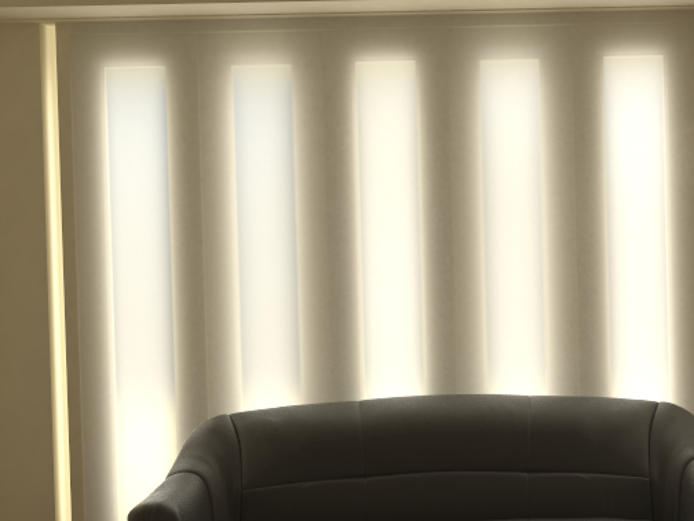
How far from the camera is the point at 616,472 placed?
194 inches

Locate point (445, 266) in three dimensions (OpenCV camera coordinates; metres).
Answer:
(0.44, 0.03, 5.42)

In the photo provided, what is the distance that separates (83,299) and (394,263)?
1382 millimetres

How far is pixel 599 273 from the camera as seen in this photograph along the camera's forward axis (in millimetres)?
5363

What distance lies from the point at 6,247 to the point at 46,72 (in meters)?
0.80

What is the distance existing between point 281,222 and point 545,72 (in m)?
1.35

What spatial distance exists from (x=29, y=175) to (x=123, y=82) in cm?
59

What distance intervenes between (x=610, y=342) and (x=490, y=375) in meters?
0.56

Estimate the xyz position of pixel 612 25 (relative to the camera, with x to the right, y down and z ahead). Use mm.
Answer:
(1178, -1046, 5368)

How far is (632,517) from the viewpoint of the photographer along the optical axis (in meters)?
4.90

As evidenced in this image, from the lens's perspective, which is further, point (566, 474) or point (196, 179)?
point (196, 179)

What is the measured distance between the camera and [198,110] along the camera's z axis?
551 centimetres

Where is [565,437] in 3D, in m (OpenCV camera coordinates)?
(0.90, 0.73, 4.96)

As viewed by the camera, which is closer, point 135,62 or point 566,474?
point 566,474

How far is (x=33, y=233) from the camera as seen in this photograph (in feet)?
18.3

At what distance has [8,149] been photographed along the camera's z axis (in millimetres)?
5599

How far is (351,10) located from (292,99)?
1.55 ft

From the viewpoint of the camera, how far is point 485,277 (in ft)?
17.7

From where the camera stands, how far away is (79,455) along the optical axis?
18.3ft

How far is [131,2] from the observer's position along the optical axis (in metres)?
5.26
